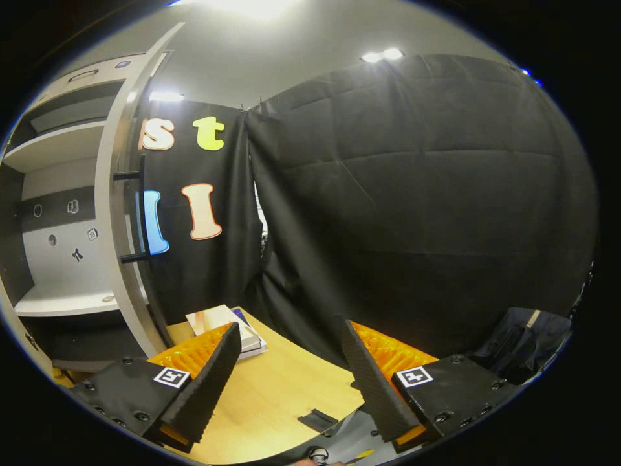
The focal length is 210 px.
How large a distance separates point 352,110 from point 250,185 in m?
0.76

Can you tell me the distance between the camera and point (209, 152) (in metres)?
1.00

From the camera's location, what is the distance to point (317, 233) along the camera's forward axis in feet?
3.02

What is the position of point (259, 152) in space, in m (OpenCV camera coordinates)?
(-0.296, -0.547, 1.116)

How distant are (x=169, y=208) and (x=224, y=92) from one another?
3.673 ft

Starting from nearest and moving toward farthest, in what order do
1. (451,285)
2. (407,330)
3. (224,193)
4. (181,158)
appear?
(451,285), (407,330), (181,158), (224,193)

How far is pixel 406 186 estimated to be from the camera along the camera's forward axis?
0.61 m

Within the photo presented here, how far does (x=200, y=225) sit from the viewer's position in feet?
3.10

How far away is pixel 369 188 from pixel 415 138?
0.27 meters

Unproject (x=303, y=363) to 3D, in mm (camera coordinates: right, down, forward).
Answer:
(-14, 507, 579)

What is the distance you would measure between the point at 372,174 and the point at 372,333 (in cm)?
67.3

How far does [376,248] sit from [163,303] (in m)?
0.99

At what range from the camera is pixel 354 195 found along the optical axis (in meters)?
0.75

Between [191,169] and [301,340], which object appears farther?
[301,340]

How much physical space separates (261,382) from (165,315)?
62.7 cm

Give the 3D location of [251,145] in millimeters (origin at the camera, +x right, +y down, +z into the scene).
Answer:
(-356, -625, 1157)

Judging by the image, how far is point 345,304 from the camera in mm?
862

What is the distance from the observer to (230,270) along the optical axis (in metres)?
1.07

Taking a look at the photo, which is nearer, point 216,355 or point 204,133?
point 216,355

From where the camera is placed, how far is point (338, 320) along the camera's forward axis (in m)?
0.89

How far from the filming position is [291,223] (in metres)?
1.03

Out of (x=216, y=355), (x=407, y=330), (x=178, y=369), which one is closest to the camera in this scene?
(x=178, y=369)

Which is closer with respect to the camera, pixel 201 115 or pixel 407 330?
pixel 407 330
